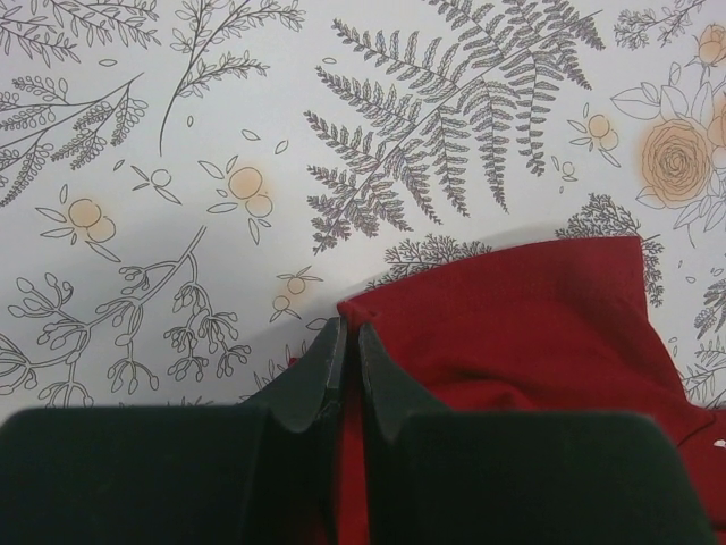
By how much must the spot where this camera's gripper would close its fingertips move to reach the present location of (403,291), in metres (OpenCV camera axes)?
(0.021, -0.012, 0.026)

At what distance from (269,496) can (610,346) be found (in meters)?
0.195

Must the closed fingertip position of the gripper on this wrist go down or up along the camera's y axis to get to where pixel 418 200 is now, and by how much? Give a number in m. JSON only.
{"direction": "up", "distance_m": 0.049}

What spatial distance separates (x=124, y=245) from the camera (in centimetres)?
16.1

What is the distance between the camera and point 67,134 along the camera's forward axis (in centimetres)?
15.6

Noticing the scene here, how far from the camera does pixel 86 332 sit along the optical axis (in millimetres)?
160

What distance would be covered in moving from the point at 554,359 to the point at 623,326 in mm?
33

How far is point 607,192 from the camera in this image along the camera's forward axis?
198mm

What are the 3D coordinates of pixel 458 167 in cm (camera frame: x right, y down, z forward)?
(4.3, -4.5, 18.4)

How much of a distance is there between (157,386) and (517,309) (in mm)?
146

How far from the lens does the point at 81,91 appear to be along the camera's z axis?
0.156m

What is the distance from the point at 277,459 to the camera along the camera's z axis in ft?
0.124

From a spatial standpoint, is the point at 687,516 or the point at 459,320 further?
the point at 459,320

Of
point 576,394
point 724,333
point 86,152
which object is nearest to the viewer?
point 86,152

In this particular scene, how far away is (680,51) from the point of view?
0.661ft

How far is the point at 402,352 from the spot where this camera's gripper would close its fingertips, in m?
0.037

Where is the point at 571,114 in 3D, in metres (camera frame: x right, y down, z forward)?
(0.095, -0.071, 0.193)

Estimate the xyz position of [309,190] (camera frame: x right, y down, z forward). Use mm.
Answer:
(-17, -33, 173)

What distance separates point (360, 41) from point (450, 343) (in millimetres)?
125

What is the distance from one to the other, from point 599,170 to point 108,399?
0.223m

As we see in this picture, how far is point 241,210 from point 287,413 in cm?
11.1

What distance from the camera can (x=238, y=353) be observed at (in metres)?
0.170

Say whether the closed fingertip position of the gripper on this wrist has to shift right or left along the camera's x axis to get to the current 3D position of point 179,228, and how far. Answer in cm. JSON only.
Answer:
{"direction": "left", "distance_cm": 6.3}

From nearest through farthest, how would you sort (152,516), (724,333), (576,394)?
(152,516) → (576,394) → (724,333)

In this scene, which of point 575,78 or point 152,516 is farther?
point 575,78

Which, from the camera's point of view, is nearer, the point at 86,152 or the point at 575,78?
the point at 86,152

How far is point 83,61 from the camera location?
15.6 cm
